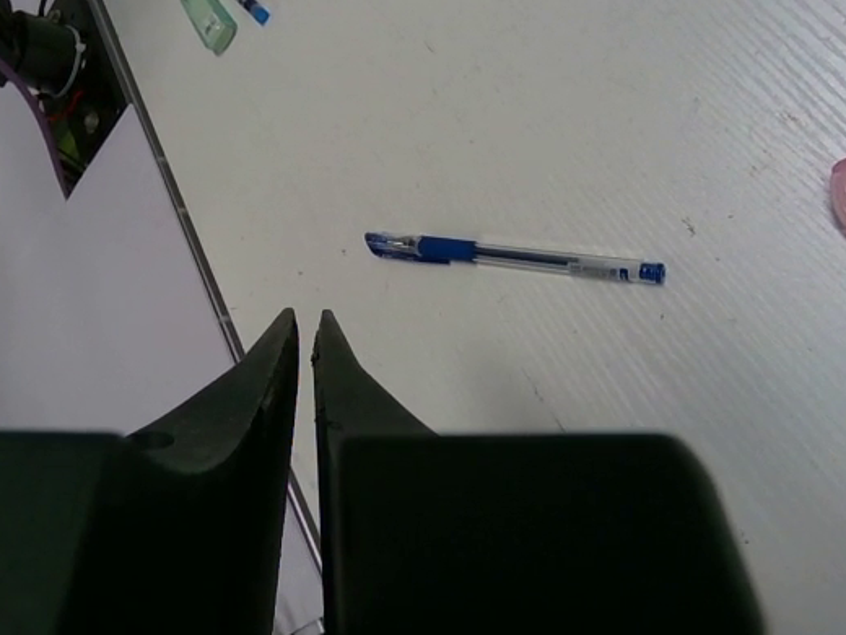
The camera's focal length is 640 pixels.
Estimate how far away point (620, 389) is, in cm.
26.1
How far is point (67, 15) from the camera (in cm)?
62.1
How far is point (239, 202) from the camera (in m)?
0.430
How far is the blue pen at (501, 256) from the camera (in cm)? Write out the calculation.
Real size ≈ 14.7 cm
Edge pixels: (367, 243), (665, 274)
Apparent size = √((665 − 367)² + (274 − 243)²) = 300 px
Distance from the camera = focal length × real size ÷ apparent size = 640 × 14.7 ÷ 300 = 31.4 cm
